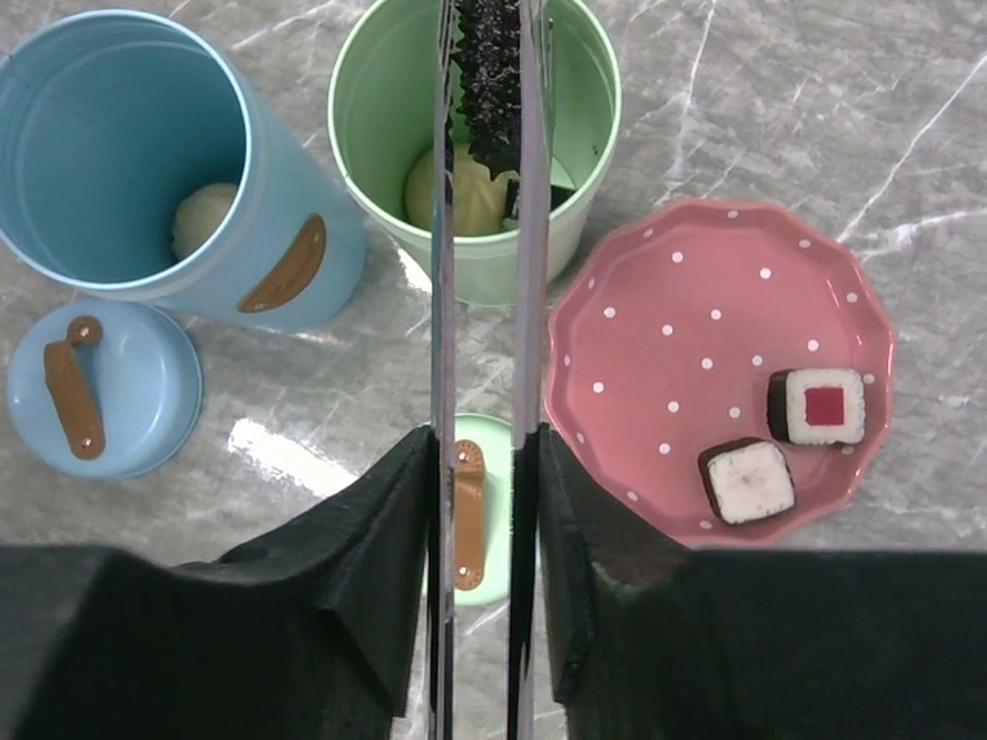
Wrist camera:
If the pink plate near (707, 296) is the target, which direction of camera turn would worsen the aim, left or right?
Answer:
left
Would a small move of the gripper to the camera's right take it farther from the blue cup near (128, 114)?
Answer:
yes
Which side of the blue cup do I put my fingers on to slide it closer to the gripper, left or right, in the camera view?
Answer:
left
